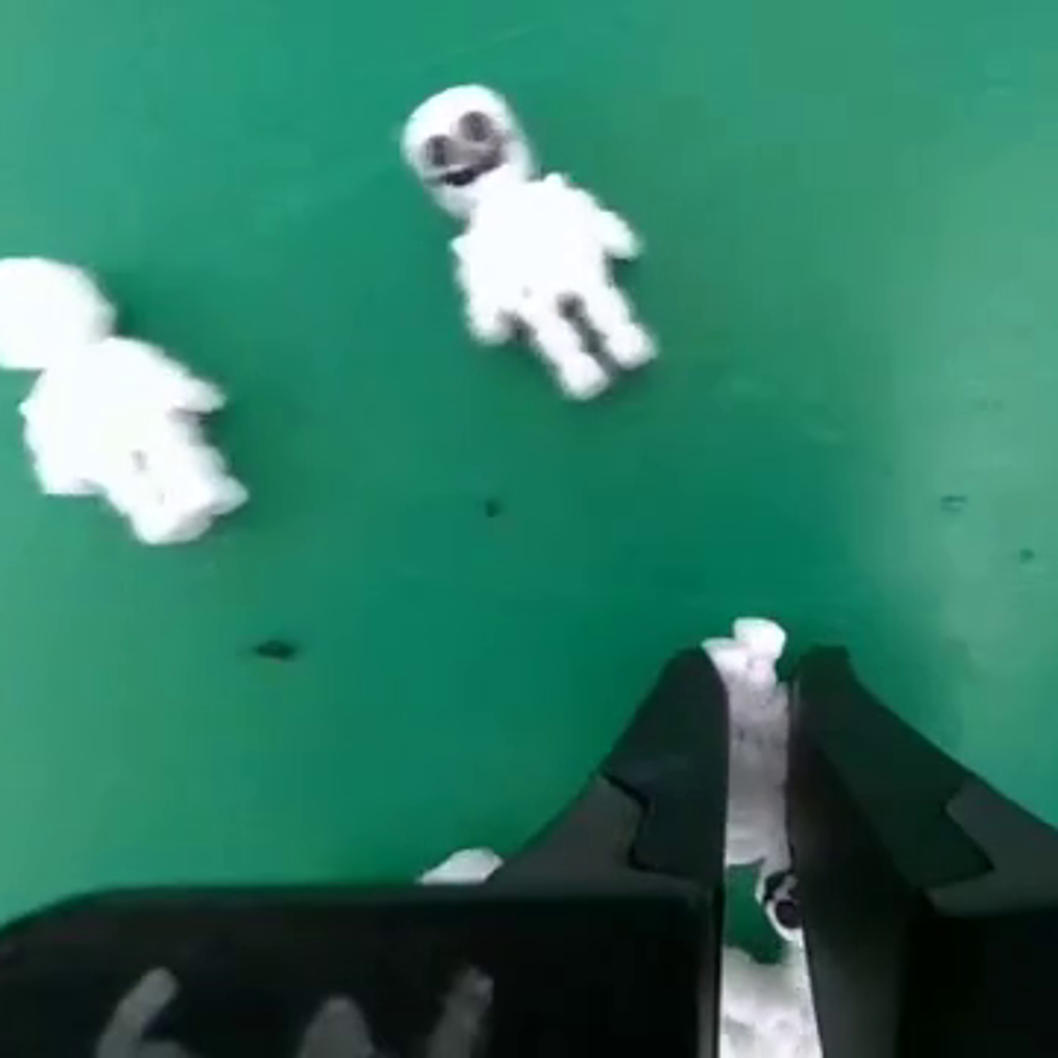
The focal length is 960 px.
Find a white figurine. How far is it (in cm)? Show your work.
Location: (113, 409)
Opposite edges: (36, 472), (146, 346)
Size in the image = √((146 - 36)² + (472 - 346)²) = 167 px
Physical size ≈ 1.9 cm
Depth = focal length × physical size / size in the image = 960 × 1.9 / 167 = 10.9 cm
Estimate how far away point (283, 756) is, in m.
0.106
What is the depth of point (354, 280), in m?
0.103
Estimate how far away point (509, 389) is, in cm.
10.5
